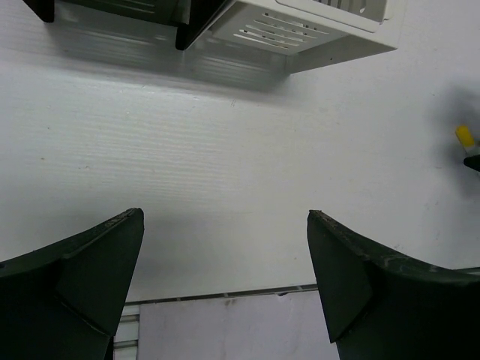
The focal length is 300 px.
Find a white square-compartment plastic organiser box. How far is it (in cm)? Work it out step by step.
Position in the image: (317, 33)
Edge pixels: (213, 36), (399, 36)
Size in the image = 399 − 213 = 186 px
Actual size ≈ 13.4 cm
Distance = focal length × actual size ÷ size in the image = 300 × 13.4 ÷ 186 = 21.6 cm
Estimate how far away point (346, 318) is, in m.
0.097
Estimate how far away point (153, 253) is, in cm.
28.8
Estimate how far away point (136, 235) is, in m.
0.140
